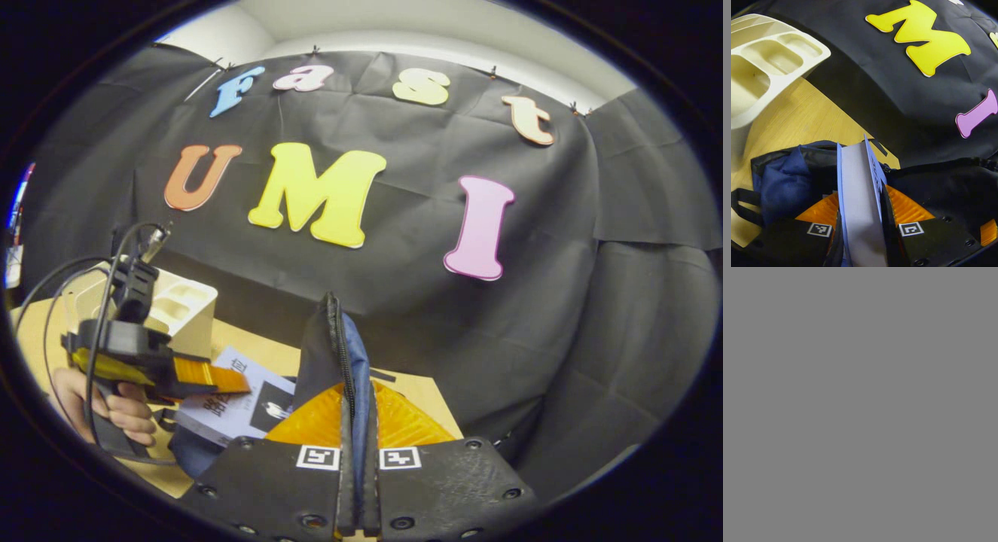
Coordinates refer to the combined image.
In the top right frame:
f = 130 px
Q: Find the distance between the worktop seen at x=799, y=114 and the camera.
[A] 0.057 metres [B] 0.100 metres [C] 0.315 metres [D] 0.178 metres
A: C
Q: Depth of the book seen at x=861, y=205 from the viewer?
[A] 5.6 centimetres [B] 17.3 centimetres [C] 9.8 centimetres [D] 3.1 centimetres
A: C
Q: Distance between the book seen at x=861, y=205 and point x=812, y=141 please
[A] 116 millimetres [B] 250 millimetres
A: B
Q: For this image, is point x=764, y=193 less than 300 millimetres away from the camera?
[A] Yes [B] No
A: A
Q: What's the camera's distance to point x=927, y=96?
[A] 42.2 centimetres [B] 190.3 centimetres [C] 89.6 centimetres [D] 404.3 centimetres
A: A
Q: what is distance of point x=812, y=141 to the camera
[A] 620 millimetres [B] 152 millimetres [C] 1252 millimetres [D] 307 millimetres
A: D
